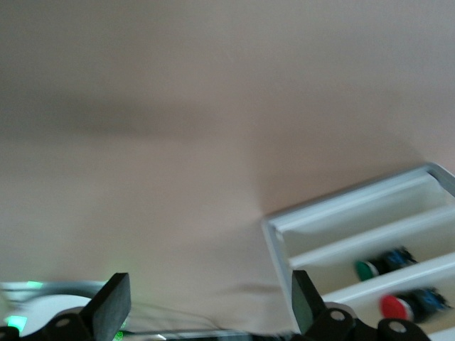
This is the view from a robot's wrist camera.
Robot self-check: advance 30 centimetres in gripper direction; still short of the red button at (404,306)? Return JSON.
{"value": false}

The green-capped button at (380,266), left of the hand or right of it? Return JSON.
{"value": "right"}

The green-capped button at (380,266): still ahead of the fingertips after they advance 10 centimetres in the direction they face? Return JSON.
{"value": true}

